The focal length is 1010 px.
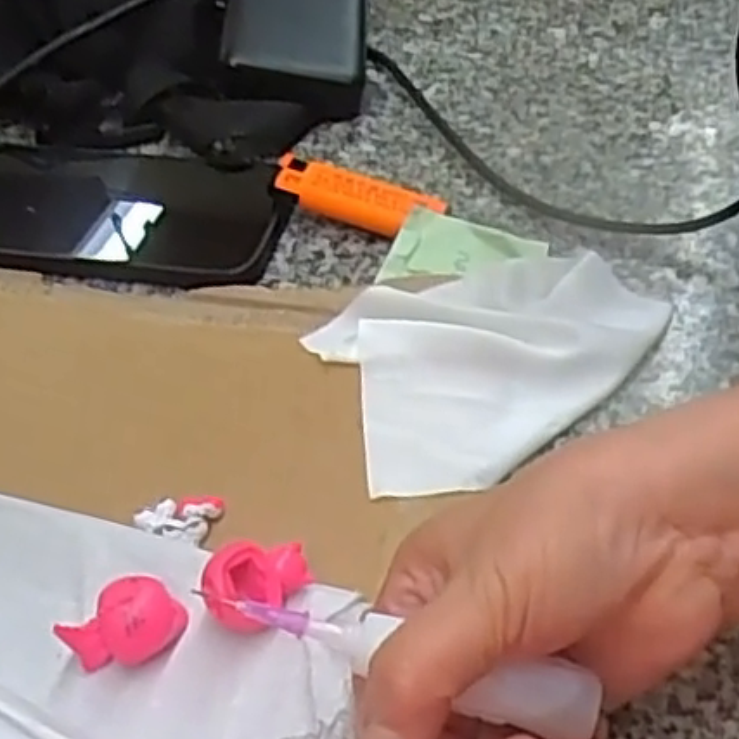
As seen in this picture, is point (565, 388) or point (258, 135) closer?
point (565, 388)

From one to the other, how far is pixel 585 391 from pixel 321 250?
0.146m

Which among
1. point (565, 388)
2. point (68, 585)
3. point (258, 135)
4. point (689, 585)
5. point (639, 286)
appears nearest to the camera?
point (689, 585)

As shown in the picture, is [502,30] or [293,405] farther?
[502,30]

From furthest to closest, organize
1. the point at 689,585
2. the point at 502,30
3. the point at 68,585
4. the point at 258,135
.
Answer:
the point at 502,30
the point at 258,135
the point at 68,585
the point at 689,585

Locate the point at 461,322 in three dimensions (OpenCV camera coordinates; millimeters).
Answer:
(36, -18, 392)

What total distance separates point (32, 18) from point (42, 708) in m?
0.367

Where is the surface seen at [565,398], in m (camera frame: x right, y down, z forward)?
(0.072, 0.011, 0.370)

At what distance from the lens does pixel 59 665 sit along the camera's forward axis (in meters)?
0.313

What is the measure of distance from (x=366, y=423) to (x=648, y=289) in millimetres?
136

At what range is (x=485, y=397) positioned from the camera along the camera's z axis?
37.5 centimetres

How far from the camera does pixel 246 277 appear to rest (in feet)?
1.441

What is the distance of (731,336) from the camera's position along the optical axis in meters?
0.390

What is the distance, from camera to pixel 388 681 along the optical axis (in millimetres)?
237

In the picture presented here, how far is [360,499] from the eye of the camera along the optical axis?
0.349 m

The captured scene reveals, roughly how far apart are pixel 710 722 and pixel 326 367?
7.38 inches

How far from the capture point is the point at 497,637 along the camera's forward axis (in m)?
0.236

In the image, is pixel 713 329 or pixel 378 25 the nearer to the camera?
pixel 713 329

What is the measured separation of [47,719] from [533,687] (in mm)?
146

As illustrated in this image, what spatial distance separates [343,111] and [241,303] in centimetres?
14.7

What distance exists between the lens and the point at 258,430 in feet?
1.228

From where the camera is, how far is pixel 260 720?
0.294 meters

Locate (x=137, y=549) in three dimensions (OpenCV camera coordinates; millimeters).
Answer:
(-76, 59, 336)
